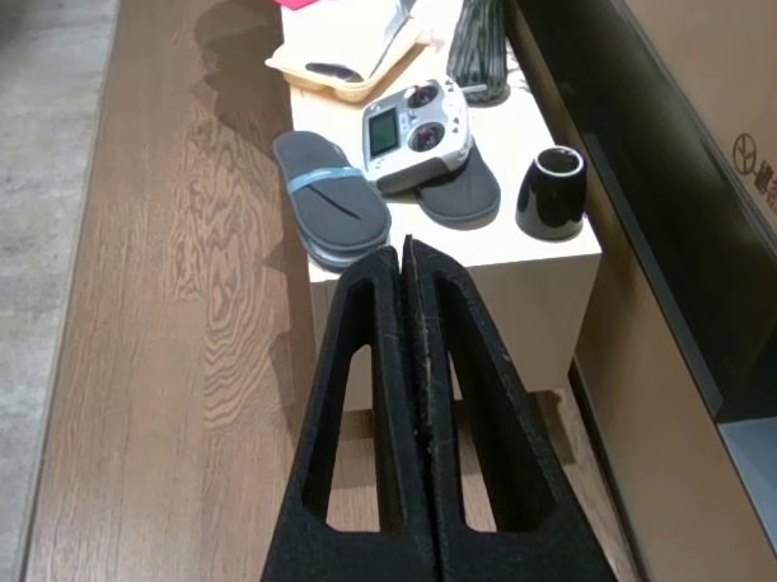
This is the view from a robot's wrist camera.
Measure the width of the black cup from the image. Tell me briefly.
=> 8.6 centimetres or so.
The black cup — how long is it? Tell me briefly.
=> 12.3 centimetres.
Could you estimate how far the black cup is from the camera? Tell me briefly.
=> Estimated at 106.9 centimetres.
